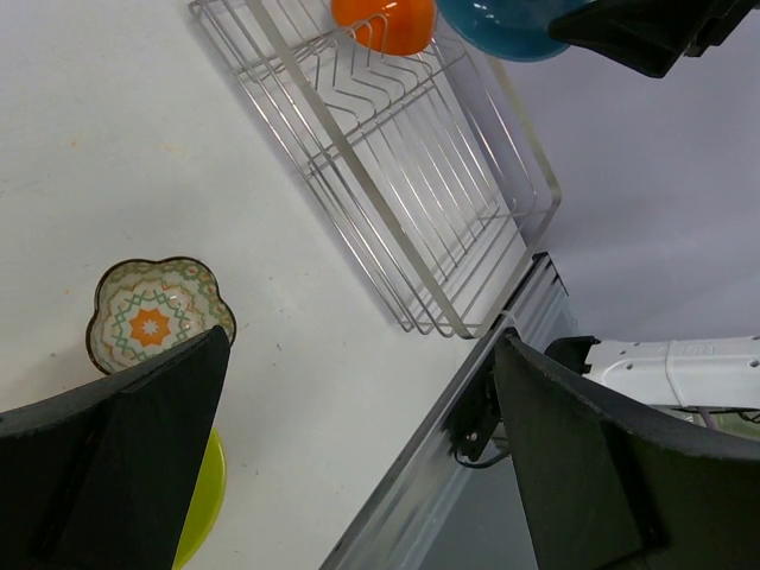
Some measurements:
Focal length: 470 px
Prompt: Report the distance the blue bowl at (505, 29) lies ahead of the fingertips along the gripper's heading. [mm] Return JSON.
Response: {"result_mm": 274}

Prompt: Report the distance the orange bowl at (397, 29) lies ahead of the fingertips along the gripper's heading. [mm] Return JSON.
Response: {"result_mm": 423}

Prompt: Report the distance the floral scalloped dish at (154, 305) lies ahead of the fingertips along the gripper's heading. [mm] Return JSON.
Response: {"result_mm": 127}

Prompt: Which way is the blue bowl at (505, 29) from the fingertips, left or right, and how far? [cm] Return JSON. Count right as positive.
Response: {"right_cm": 9.3}

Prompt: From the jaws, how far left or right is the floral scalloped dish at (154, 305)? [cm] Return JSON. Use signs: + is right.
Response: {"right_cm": -16.4}

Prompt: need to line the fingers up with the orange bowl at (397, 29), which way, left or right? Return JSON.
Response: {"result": "right"}

